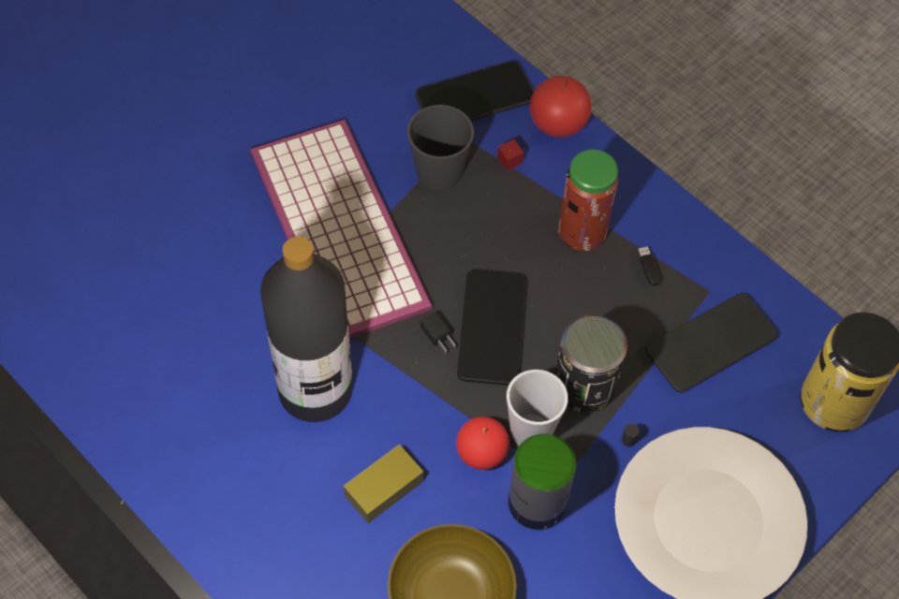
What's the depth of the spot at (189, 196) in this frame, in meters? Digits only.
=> 1.85
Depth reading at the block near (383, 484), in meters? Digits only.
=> 1.63
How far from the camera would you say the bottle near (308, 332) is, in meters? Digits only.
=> 1.51
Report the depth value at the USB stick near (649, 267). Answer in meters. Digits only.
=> 1.80
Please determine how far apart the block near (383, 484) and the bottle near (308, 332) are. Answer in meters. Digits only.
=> 0.22
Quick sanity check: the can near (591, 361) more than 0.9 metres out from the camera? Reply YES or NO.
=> YES.
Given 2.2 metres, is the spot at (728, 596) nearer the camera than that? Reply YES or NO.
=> YES.
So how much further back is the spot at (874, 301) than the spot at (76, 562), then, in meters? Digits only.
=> 0.60
